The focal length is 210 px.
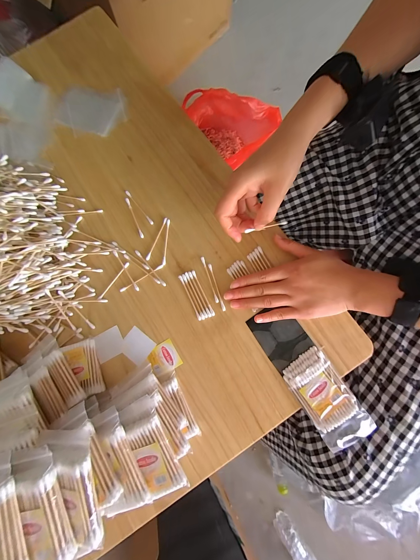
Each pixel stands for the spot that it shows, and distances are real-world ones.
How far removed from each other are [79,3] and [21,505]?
1.542 m

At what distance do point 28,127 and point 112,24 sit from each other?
27.8 centimetres

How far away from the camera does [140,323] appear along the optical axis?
0.307m

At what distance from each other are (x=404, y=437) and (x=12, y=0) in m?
1.891

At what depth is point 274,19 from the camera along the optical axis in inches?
45.96

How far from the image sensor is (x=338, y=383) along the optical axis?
0.272m

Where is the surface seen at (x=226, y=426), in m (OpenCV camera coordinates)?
(0.022, 0.193, 0.281)

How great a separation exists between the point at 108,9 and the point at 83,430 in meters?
1.422

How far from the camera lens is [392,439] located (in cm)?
26.8

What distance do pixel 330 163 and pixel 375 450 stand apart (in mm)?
394

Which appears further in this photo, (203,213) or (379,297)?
(203,213)

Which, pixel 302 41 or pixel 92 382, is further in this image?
pixel 302 41

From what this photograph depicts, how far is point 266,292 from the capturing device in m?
0.288

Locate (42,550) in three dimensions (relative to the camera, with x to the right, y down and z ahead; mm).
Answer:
(-133, 214, 170)

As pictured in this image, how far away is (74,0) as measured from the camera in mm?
870

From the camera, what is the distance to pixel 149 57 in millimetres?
1058

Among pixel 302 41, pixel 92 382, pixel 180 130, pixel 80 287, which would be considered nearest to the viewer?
pixel 92 382

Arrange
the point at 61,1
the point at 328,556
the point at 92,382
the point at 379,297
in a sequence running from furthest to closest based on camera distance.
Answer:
the point at 61,1
the point at 328,556
the point at 92,382
the point at 379,297

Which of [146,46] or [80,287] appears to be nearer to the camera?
[80,287]

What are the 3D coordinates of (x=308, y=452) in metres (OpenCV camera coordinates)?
(0.147, 0.256, 0.318)

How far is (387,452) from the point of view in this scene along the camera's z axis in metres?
0.269

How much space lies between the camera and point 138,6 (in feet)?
2.687

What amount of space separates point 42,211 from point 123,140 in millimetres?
179
